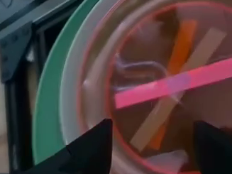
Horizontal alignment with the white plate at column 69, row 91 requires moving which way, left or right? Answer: Left.
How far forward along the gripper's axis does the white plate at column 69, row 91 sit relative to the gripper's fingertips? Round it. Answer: 9 centimeters.
